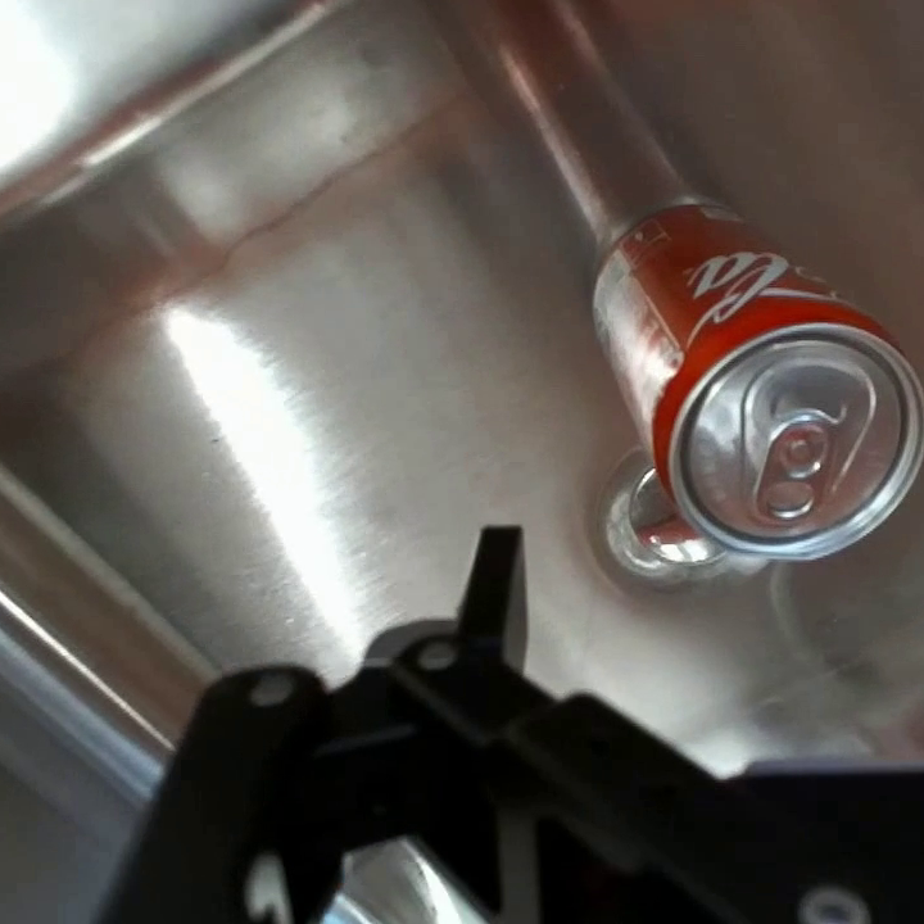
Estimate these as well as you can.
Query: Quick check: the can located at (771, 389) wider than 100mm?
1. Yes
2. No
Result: 2
